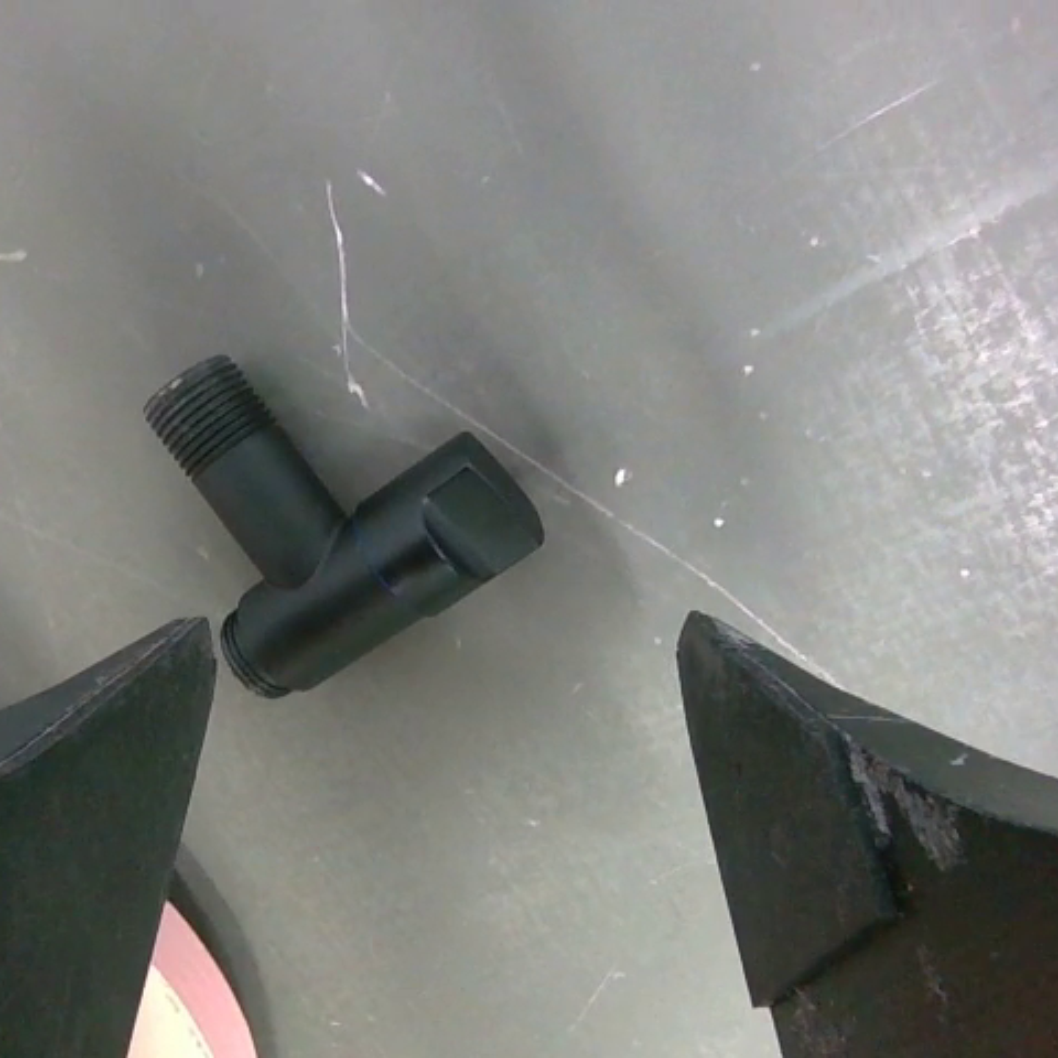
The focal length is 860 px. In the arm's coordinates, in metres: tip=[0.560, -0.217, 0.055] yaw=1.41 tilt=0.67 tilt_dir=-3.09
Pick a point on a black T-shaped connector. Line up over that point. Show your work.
Black T-shaped connector: pixel (338, 552)
Spot straight below the gripper: (465, 597)
Error right in the image ≈ -0.020 m
Error up in the image ≈ 0.014 m
Image right, in the arm's axes = (cos(yaw), sin(yaw)) = (cos(1.41), sin(1.41)) = (0.160, 0.987)
Image up, in the arm's axes = (-sin(yaw), cos(yaw)) = (-0.987, 0.160)
Move = error right * image right + error up * image up = -0.020 * (0.160, 0.987) + 0.014 * (-0.987, 0.160) = (-0.017, -0.018) m
Target = tip + move = (0.560, -0.217) + (-0.017, -0.018) = (0.543, -0.235) m
Distance to move = sqrt((-0.017)^2 + (-0.018)^2) = 0.025 m
Lined up before moving (within 0.02 m)? 0.025 >= 0.02, so no
